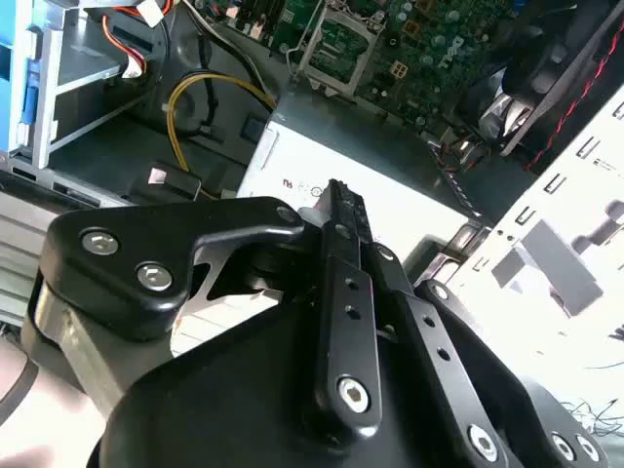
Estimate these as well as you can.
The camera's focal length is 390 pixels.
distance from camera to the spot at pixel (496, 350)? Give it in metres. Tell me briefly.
The z-distance from the camera to the spot at pixel (496, 350) is 0.10 metres.

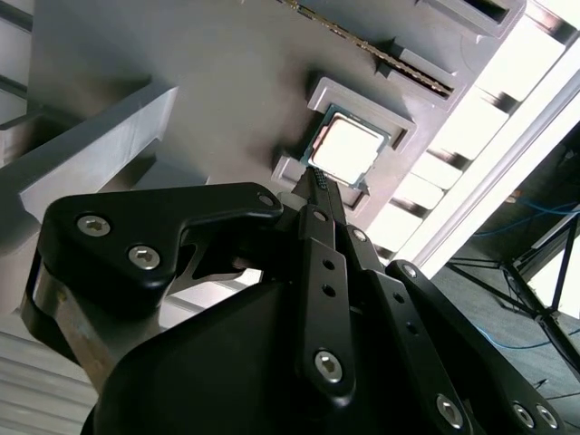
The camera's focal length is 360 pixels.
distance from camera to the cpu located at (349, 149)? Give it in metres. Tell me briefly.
The z-distance from the camera to the cpu located at (349, 149) is 0.20 metres.

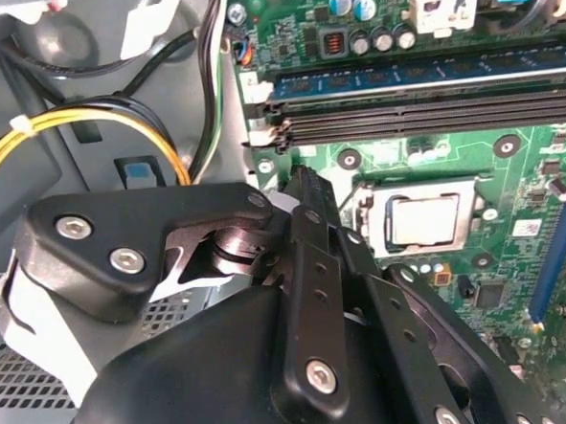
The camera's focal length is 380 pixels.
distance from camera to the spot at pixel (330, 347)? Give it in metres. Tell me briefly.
The z-distance from the camera to the spot at pixel (330, 347) is 0.07 metres.

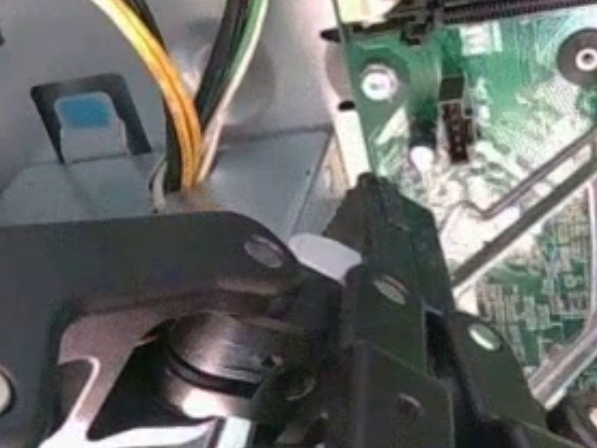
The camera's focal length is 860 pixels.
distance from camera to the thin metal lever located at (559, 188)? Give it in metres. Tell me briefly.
The z-distance from the camera to the thin metal lever located at (559, 188) is 0.19 metres.

